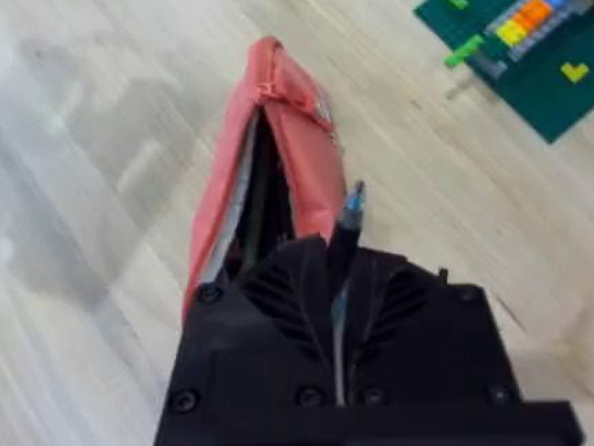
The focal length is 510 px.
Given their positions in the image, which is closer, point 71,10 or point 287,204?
point 287,204

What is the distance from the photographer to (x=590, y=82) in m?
0.381

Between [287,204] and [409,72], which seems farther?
[409,72]

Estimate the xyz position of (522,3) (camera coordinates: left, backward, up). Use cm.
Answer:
(-16.1, -34.9, 15.7)

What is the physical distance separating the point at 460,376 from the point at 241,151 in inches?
8.97

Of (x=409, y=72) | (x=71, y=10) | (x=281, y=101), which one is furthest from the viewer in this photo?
(x=71, y=10)

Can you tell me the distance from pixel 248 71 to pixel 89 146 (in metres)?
0.183

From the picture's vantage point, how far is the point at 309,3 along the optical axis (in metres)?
0.443

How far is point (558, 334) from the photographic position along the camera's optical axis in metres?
0.345

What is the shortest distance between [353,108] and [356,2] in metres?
0.102

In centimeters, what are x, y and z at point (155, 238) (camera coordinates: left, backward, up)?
(11.1, -41.2, -1.3)

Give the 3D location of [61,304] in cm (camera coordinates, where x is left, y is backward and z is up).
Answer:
(18.2, -41.1, -6.3)

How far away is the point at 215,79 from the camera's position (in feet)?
1.440

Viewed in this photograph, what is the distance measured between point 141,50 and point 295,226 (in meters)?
0.247

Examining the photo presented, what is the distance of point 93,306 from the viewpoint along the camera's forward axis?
406 millimetres

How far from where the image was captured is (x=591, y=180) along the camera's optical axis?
0.367 metres

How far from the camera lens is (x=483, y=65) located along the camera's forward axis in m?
0.351

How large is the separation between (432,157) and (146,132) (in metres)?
0.239

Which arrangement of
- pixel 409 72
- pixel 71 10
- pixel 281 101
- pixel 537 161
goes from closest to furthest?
pixel 281 101, pixel 537 161, pixel 409 72, pixel 71 10

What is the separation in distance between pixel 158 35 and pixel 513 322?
0.380 m

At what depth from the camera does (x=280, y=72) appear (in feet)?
1.076

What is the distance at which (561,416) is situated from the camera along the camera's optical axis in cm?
9.7

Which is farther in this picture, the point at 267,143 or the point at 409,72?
the point at 409,72
